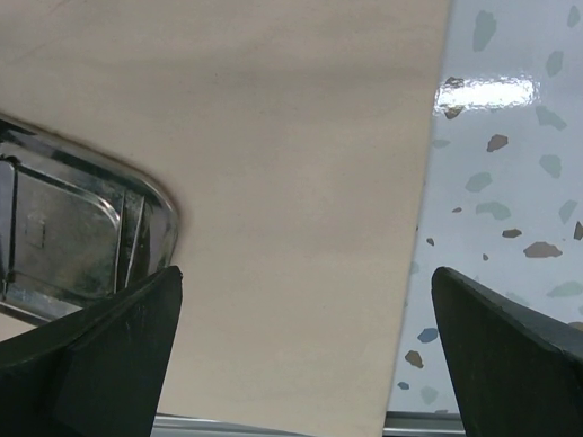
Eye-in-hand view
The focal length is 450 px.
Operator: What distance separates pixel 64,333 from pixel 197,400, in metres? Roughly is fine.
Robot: approx. 0.32 metres
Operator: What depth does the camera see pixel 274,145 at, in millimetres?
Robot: approx. 243 millimetres
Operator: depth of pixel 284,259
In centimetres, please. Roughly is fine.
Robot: approx. 28 centimetres
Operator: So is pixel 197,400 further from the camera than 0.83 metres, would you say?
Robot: nope
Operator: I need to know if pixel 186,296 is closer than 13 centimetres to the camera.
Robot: nope
